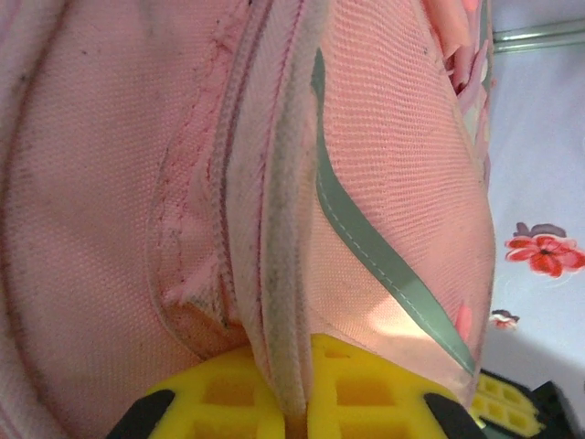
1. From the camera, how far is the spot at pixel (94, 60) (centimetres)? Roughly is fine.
The camera is 7 cm from the spot at pixel (94, 60).
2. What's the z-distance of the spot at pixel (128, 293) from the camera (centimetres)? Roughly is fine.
About 7 cm.
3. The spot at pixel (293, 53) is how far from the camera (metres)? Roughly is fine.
Somewhere near 0.06 m.
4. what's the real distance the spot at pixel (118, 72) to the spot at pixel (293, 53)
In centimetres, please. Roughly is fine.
roughly 3 cm
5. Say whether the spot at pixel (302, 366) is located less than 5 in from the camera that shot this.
Yep
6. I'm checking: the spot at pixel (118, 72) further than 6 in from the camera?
Nope
